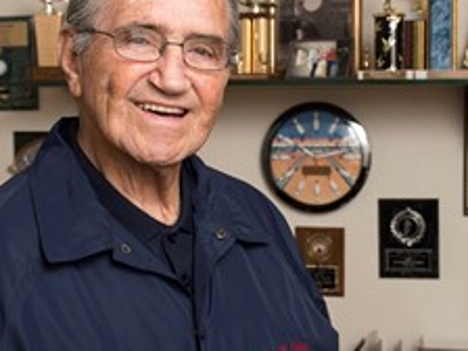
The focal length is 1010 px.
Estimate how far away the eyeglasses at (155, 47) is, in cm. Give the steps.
Edges: (76, 33), (230, 55)
Physical size: about 16.2 cm
Size in pixels = sqrt((230 - 76)^2 + (55 - 33)^2) = 156 px
Depth = focal length * physical size / size in pixels = 1010 * 16.2 / 156 = 104.9 cm
